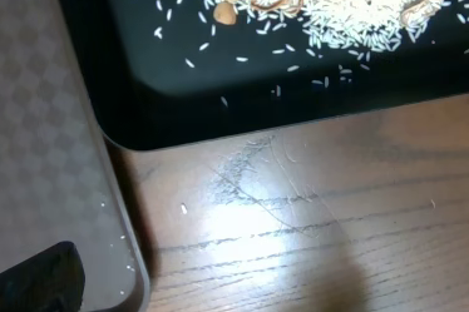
how much left or right till im lined up with the black tray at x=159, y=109
A rough figure will do. Tell me briefly.
=> 74 millimetres to the left or so.
How far does the hand have to reach forward to get level with the black tray? A rough figure will do. Tell me briefly.
=> 168 millimetres forward.
